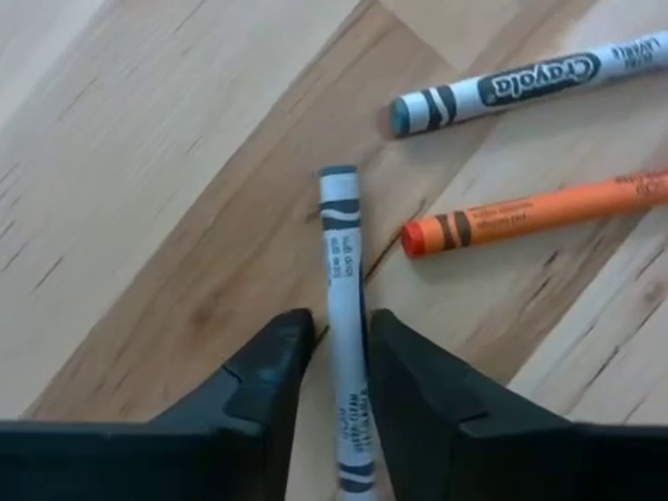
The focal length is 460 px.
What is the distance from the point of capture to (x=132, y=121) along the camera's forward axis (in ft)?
0.278

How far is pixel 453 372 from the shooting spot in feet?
0.247

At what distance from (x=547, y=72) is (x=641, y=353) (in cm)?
6.3

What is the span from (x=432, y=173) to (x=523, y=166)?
0.74 inches

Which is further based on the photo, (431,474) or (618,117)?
(618,117)

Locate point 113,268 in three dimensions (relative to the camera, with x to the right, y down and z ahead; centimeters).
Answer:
(-4.4, 0.3, 8.7)

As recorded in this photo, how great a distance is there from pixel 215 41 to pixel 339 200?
38 millimetres

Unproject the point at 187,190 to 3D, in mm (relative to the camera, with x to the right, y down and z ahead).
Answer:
(-29, -12, 87)

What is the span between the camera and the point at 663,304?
10.2 centimetres

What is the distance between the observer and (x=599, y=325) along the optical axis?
0.101 m

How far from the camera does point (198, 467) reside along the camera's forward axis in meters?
0.033

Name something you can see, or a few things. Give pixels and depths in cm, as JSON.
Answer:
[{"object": "orange crayon", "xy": [561, 206], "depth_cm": 9.5}, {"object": "blue-grey crayon", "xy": [543, 79], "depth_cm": 9.3}, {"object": "grey crayon", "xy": [339, 266], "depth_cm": 9.1}]

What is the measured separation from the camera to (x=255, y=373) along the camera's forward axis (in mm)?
71

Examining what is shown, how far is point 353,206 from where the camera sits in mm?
90

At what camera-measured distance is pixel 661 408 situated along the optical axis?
0.105 metres

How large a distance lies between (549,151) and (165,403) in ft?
0.308

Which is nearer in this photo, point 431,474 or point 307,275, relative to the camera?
point 431,474
